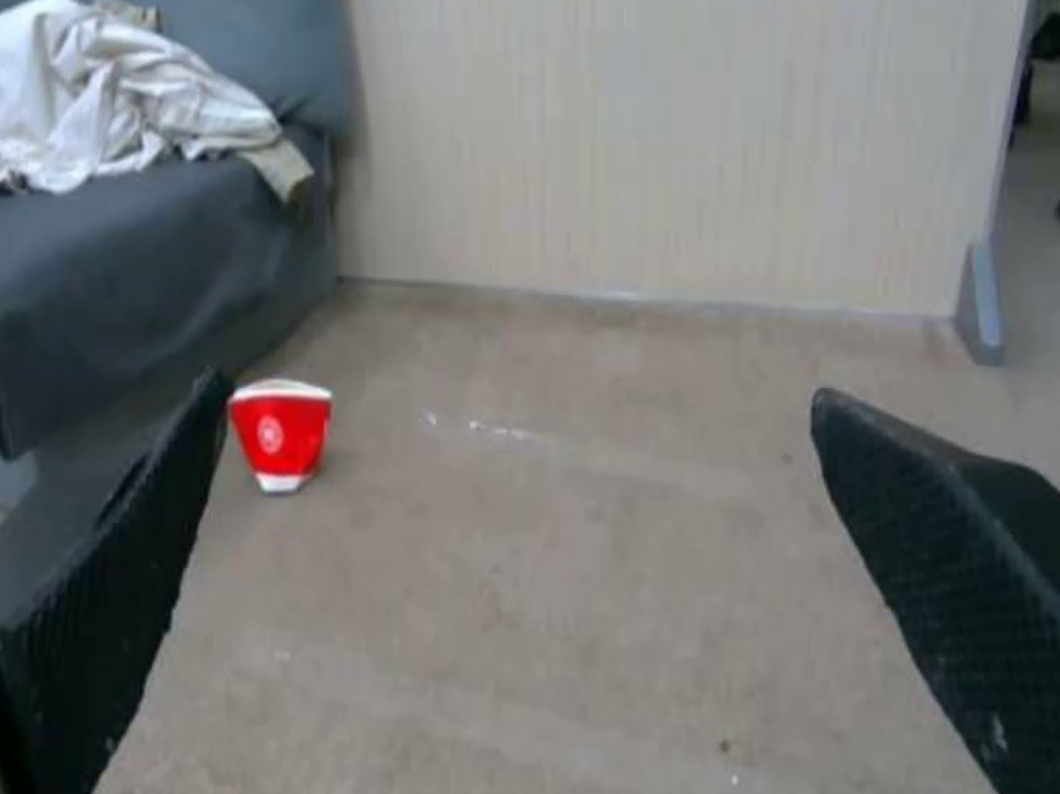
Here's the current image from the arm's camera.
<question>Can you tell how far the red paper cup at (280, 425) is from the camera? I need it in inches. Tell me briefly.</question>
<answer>36.8 in, roughly.</answer>
